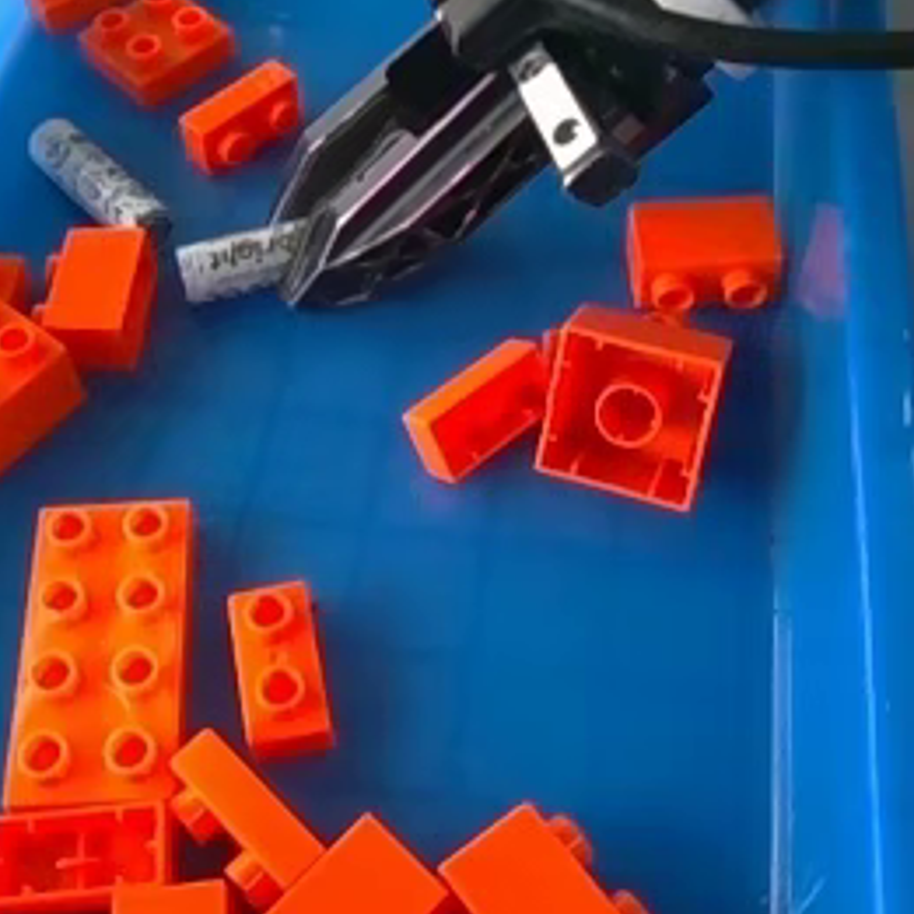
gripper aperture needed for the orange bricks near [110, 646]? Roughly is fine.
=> 3 cm
